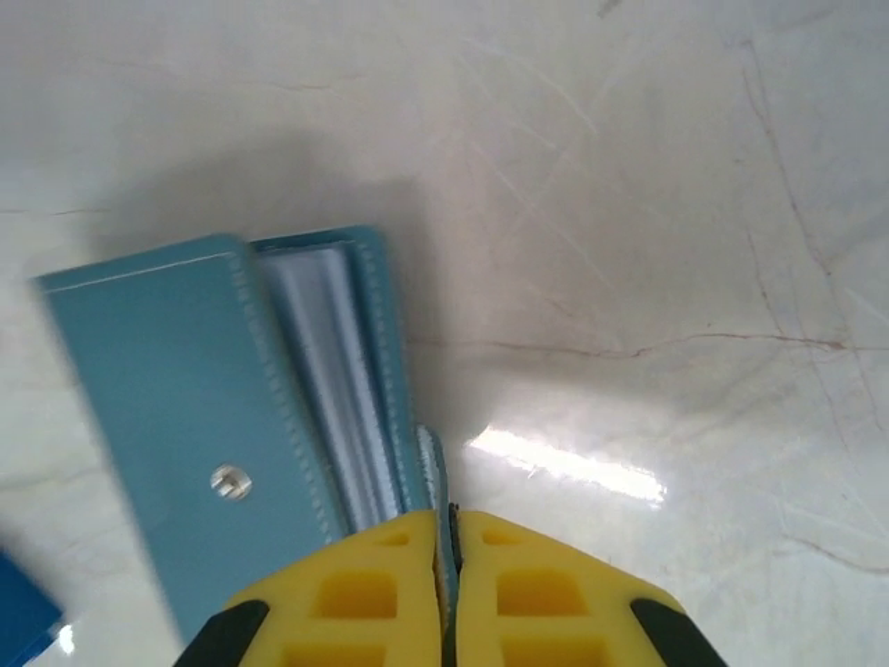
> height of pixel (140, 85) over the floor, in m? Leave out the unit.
0.000
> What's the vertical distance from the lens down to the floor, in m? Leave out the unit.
0.112
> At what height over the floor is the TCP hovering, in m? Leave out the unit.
0.037
